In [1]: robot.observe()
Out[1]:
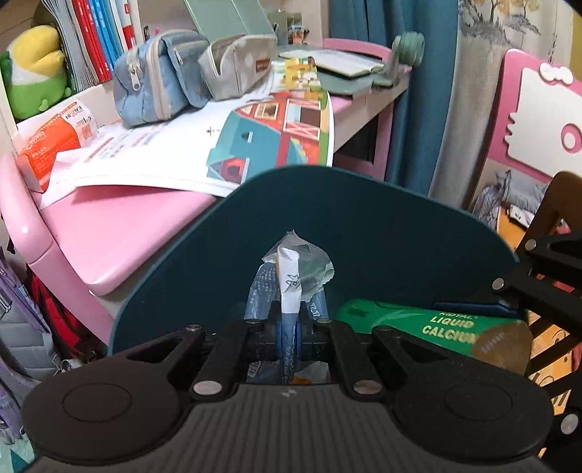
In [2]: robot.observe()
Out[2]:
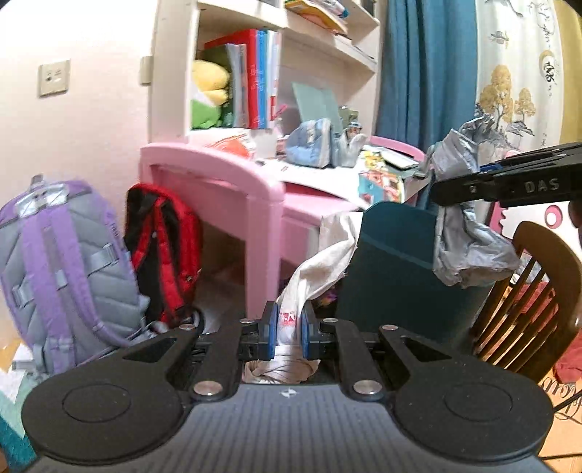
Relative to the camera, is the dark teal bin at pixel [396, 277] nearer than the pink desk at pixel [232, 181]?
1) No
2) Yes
2) Yes
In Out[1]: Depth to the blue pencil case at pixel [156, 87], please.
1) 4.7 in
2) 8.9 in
2) 8.9 in
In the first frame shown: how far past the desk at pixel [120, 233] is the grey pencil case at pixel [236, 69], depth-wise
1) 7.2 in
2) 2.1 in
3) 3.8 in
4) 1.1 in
3) 3.8 in
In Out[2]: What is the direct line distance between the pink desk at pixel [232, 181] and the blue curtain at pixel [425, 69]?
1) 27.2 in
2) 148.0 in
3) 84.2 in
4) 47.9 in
4) 47.9 in
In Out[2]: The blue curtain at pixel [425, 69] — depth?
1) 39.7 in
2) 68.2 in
1) 39.7 in
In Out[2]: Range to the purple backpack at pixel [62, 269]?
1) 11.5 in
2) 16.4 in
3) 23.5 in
2) 16.4 in
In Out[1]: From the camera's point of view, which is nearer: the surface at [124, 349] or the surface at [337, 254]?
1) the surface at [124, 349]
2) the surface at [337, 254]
1) the surface at [124, 349]
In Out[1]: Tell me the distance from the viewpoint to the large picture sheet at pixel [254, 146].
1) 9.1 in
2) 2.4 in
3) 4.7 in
1) 9.1 in
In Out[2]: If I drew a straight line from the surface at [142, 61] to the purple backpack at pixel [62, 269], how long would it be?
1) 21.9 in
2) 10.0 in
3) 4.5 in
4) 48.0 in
1) 21.9 in
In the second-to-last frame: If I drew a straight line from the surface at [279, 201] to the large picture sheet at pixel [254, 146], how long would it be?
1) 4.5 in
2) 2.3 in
2) 2.3 in
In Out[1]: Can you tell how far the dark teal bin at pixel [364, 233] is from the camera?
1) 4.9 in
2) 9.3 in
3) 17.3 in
2) 9.3 in
